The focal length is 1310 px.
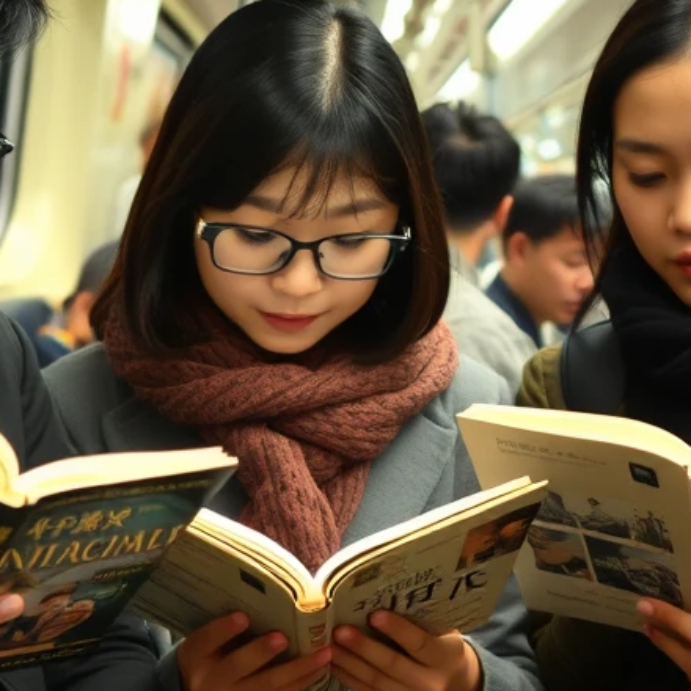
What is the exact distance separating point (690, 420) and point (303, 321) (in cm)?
48

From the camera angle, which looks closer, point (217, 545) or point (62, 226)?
point (217, 545)

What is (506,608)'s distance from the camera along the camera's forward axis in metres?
1.74

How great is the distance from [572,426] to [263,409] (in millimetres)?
471

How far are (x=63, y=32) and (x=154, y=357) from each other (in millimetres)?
4943

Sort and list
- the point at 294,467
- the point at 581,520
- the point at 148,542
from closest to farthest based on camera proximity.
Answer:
the point at 148,542, the point at 581,520, the point at 294,467

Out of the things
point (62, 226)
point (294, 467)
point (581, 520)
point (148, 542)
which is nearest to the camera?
point (148, 542)

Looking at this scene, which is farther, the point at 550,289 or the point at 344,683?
the point at 550,289

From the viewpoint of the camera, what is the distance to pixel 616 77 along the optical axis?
163cm

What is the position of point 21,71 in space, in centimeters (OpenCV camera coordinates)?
(-158, -133, 623)

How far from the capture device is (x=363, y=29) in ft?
5.51

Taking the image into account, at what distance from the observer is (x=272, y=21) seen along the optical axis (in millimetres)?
1630

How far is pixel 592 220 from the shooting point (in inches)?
73.7

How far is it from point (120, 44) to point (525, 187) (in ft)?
10.4

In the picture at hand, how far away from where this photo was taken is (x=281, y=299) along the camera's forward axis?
1605 millimetres

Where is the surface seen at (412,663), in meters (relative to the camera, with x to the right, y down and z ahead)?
(0.07, 0.33, 1.40)

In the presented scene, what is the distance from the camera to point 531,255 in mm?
3900

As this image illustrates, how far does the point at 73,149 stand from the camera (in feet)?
20.4

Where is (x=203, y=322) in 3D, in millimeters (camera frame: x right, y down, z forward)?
(-186, -31, 1713)

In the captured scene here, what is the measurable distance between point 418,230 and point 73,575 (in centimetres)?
74

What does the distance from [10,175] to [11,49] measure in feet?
16.4

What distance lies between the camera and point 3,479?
0.97m

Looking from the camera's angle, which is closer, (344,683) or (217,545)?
(217,545)
